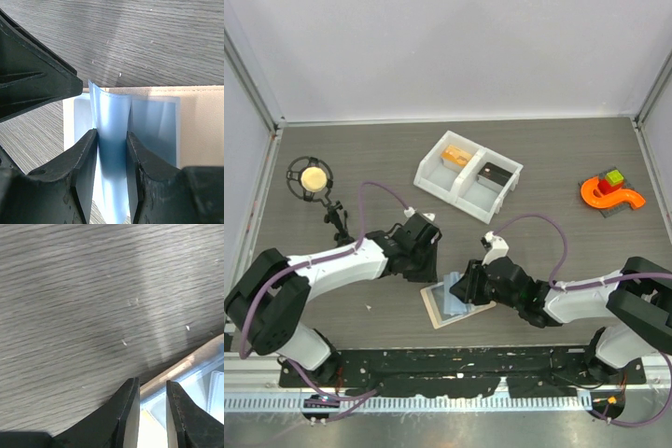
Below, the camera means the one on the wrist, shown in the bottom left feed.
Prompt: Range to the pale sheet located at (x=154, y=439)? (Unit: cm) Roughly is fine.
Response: 18 cm

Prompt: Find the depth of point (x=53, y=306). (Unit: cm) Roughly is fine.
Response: 14 cm

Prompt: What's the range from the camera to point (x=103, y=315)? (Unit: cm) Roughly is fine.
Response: 15 cm

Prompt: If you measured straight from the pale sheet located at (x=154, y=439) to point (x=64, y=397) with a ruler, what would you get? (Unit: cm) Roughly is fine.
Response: 6 cm

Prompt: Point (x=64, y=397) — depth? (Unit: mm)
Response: 163 mm

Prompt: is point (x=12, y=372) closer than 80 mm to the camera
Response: no

